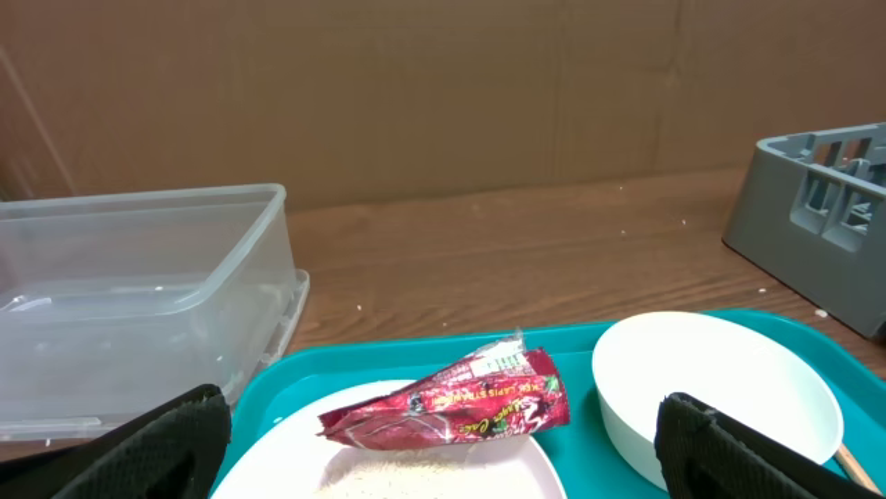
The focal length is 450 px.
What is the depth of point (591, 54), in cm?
54.4
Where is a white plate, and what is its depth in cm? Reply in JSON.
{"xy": [278, 470], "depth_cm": 26.1}
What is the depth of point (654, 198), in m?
0.563
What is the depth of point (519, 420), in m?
0.246
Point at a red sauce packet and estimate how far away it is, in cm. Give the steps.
Position in the image: (493, 397)
Edge pixels: (321, 433), (557, 374)
Apparent span = sqrt((557 - 321)^2 + (433 - 374)^2) = 243 px
True span ≈ 13.5 cm
Depth = focal length * true span / apparent span = 450 * 13.5 / 243 = 25.0 cm
